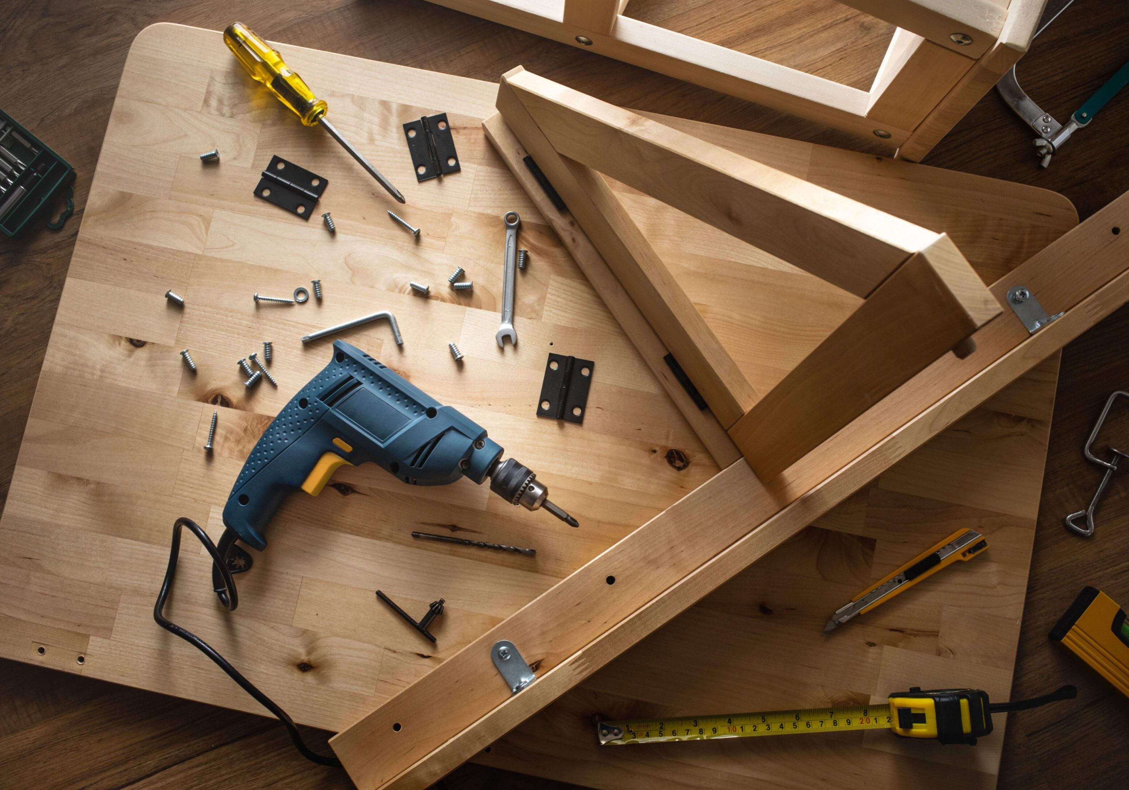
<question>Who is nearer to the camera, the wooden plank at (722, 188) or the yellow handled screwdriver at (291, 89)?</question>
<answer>The wooden plank.</answer>
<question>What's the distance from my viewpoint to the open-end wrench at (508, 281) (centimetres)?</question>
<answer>74.2 cm.</answer>
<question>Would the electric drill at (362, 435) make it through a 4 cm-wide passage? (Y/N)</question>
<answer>N.</answer>
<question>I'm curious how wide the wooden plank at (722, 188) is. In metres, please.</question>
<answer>0.044 m.</answer>
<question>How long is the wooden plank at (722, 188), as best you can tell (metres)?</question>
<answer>0.272 m.</answer>
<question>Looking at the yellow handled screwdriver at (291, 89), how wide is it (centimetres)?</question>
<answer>2.5 cm.</answer>
